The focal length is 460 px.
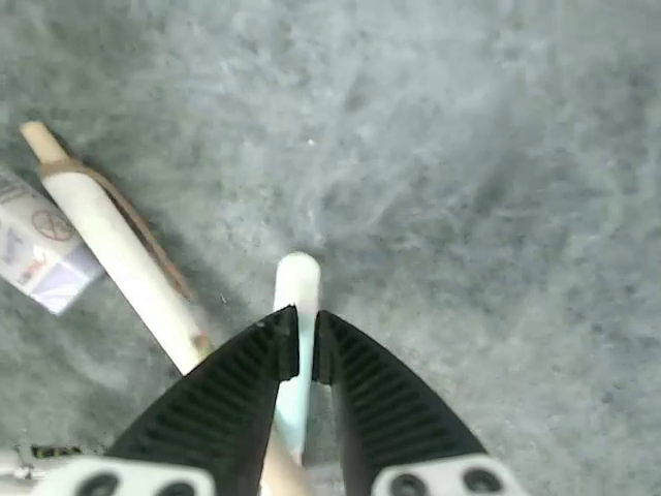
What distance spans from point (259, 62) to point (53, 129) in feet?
0.179

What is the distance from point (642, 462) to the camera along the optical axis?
15.9cm

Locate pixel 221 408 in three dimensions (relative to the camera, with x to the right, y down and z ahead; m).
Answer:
(-0.024, 0.032, 0.093)

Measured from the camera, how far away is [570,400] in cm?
14.9

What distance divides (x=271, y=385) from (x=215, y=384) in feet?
0.050

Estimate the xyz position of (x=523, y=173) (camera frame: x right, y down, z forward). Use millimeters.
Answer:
(47, -19, 119)

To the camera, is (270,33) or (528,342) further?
(528,342)

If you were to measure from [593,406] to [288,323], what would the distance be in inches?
4.07

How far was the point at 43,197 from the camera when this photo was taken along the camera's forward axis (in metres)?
0.121

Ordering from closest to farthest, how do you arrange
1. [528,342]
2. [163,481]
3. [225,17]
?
[163,481] < [225,17] < [528,342]

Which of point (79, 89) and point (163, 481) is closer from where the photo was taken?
point (163, 481)

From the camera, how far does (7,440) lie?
157 millimetres

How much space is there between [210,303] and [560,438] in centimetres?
12.2

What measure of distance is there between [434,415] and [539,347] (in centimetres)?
6.4

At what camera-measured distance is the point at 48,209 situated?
0.120m

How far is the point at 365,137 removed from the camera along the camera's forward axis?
11.6 cm

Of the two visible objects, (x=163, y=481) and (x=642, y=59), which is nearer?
(x=163, y=481)

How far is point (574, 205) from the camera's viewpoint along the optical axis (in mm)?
122

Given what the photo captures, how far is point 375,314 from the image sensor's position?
0.447 feet

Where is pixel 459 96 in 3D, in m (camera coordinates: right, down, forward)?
(0.028, -0.036, 0.112)

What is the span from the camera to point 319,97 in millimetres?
112

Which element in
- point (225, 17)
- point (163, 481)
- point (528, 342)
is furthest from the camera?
point (528, 342)
